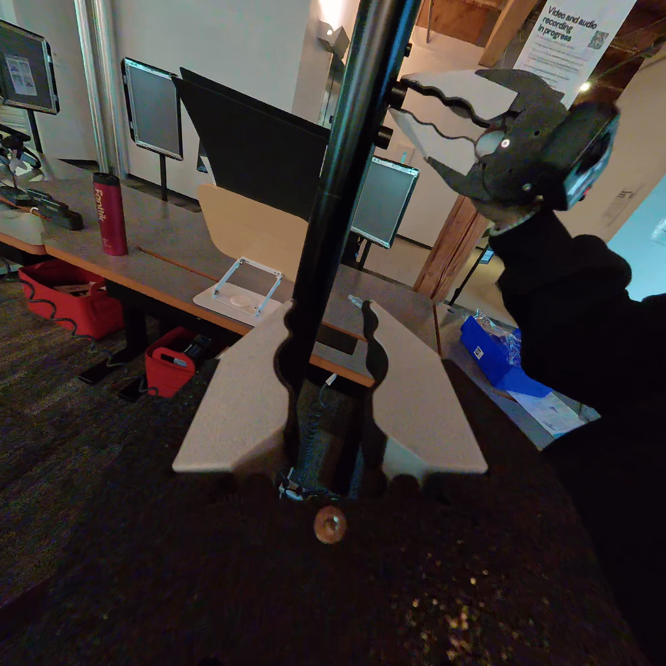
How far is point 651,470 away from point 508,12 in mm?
4843

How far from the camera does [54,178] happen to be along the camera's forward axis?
50.70 inches

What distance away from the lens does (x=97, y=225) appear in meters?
1.018

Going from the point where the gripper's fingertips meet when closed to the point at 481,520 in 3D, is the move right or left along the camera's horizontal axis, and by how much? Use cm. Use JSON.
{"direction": "right", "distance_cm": 2.9}

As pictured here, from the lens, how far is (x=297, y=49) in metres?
2.825

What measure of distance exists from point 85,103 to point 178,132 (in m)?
3.886

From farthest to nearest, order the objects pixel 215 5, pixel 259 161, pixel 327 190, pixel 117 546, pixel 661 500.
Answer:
pixel 215 5 > pixel 259 161 > pixel 327 190 > pixel 661 500 > pixel 117 546

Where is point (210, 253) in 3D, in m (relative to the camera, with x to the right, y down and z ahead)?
(-0.465, -0.302, 1.063)

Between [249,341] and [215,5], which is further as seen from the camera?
[215,5]

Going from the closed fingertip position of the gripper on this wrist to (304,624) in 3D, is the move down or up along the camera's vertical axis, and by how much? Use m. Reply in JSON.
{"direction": "down", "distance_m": 0.056}

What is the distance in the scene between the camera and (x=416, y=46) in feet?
14.947

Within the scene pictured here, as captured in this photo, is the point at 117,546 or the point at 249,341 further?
the point at 249,341

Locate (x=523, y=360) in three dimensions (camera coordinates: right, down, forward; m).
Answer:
(0.235, 0.034, 0.345)

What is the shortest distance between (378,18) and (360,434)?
148.4cm

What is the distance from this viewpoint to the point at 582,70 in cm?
109.9

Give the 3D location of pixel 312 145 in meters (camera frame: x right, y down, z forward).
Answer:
(-0.036, -0.325, 0.486)

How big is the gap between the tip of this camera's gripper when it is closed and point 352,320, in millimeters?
808

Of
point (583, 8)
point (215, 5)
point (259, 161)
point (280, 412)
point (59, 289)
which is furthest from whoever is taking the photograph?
point (215, 5)

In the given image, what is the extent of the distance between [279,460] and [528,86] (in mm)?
333

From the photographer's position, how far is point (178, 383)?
1.214 metres

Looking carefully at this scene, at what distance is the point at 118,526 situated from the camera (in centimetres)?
5.3

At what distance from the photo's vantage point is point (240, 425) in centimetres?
7.2

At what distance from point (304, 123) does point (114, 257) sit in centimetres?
73.9

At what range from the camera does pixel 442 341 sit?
3.359 ft

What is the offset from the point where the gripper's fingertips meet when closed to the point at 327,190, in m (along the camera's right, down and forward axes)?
(-0.006, -0.140, 0.150)

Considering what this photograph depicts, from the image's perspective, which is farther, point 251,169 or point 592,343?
point 251,169

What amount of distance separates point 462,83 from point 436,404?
0.302 m
